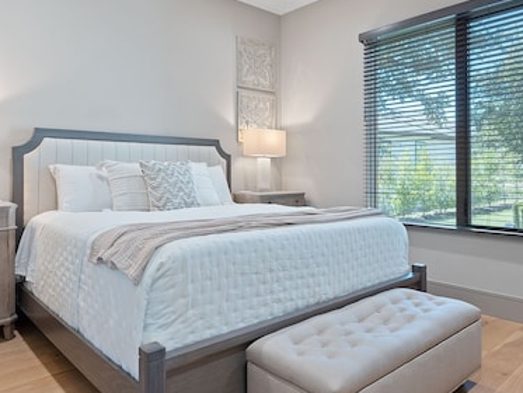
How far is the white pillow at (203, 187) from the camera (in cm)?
355.1
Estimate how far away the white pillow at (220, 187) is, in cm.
383.2
